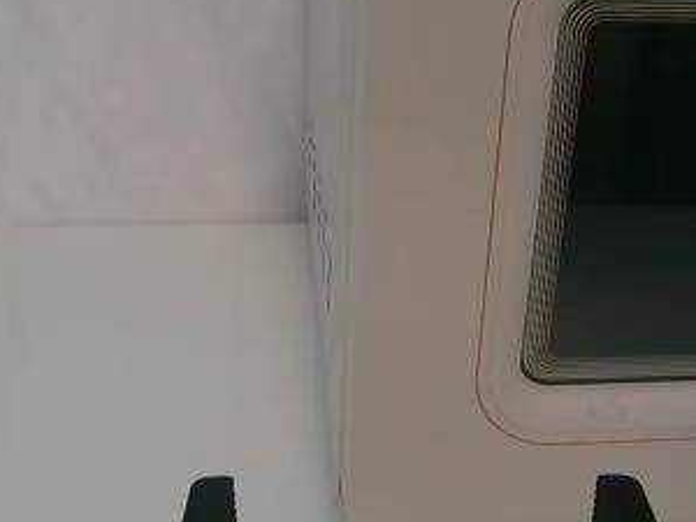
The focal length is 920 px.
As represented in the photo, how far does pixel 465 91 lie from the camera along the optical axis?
0.791 ft

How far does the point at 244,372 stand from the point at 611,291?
0.204 metres

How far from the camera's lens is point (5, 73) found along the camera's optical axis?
0.534 m

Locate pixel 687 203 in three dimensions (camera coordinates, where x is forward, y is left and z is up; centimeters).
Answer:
(27.1, -10.1, 1.7)

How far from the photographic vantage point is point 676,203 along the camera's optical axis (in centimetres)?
27.1

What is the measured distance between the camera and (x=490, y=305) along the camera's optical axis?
27.4 centimetres

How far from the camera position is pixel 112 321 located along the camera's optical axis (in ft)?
1.557

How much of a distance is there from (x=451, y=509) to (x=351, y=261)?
0.331 feet

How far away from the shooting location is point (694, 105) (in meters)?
0.256

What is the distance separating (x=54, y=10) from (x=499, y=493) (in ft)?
1.227

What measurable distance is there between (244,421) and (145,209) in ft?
0.738

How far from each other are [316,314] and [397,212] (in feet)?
0.768

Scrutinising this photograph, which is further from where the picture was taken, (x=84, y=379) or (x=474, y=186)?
(x=84, y=379)

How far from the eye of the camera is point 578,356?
0.292m

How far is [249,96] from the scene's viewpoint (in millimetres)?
556

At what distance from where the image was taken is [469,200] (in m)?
0.256

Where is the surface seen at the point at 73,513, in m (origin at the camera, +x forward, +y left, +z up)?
(0.348, 0.101, -0.093)

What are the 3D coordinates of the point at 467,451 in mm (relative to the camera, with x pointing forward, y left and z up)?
(300, -38, -60)

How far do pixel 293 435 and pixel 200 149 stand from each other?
0.236m

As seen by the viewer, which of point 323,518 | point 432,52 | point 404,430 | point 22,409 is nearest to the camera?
point 432,52

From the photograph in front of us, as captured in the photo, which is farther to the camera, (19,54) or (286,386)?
(19,54)

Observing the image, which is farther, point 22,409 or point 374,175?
point 22,409

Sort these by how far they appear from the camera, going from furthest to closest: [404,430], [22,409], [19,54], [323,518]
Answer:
[19,54] > [22,409] > [323,518] > [404,430]
